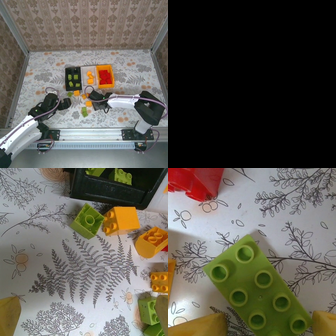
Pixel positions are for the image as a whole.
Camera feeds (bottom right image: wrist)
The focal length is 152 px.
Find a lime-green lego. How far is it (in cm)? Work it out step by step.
Location: (257, 297)
Endpoints: (236, 312), (281, 278)
Size in the image = √((281 − 236)² + (312 − 278)²) = 56 px
Actual size ≈ 3.0 cm
Distance from the camera = focal length × actual size / size in the image = 152 × 3.0 / 56 = 8.1 cm
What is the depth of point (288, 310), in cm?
8.3
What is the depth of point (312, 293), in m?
0.10
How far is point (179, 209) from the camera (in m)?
0.09
